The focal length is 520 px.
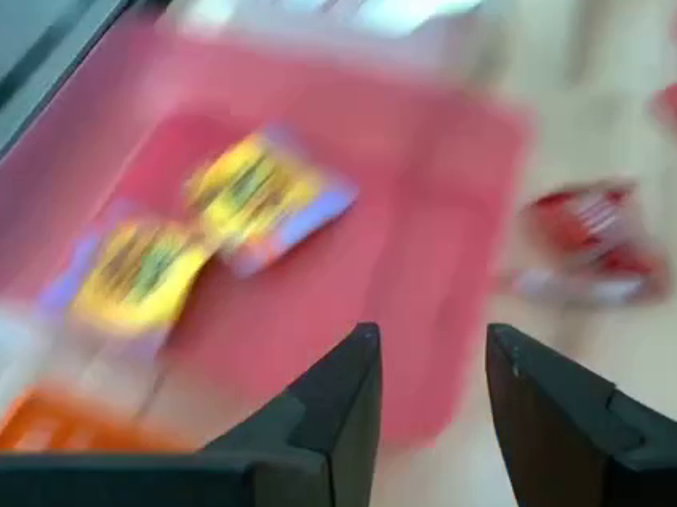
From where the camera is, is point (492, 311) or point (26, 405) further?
point (492, 311)

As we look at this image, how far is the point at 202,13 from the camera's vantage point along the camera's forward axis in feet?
1.389

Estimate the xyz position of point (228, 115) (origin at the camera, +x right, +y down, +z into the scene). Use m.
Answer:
(-0.075, -0.095, 0.368)

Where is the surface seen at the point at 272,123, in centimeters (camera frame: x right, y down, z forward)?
(-4.4, -8.8, 35.9)

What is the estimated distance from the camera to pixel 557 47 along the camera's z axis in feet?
1.243

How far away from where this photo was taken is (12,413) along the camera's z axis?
0.231m

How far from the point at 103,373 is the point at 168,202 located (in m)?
0.110

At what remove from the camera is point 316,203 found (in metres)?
0.321

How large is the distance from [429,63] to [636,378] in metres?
0.242

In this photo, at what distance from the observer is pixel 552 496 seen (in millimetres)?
71

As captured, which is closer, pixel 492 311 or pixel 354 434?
pixel 354 434

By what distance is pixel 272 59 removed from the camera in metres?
0.311

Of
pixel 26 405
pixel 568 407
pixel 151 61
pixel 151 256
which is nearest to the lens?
pixel 568 407

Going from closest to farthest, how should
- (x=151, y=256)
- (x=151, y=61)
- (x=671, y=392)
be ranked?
(x=671, y=392), (x=151, y=256), (x=151, y=61)

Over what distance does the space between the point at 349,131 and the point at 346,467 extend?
0.293m

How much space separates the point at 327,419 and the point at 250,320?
0.240 metres

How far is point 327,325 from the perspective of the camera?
0.295 meters

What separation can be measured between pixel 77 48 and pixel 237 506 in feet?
1.391

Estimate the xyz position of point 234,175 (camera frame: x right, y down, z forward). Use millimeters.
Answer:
(-63, -48, 328)

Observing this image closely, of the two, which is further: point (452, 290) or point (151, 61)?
point (151, 61)

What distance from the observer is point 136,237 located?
0.316 meters

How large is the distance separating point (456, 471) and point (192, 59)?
0.943 ft

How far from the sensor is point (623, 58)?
1.210ft
